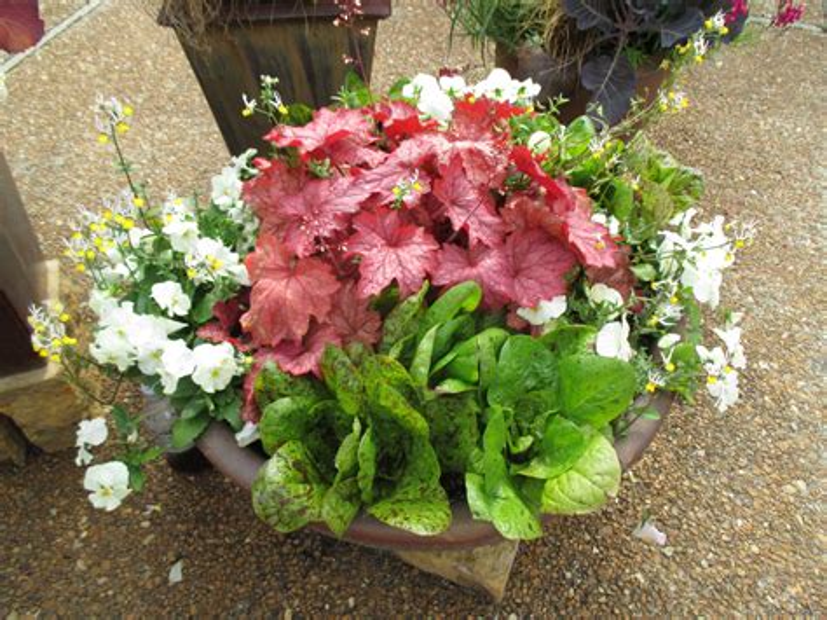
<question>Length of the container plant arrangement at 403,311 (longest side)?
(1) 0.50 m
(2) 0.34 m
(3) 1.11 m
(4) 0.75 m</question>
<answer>4</answer>
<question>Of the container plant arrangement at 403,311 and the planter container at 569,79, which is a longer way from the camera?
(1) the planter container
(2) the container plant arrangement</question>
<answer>1</answer>
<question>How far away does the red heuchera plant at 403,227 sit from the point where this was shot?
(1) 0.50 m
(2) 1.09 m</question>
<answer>2</answer>
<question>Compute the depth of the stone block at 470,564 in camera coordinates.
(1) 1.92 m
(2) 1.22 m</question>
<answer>2</answer>
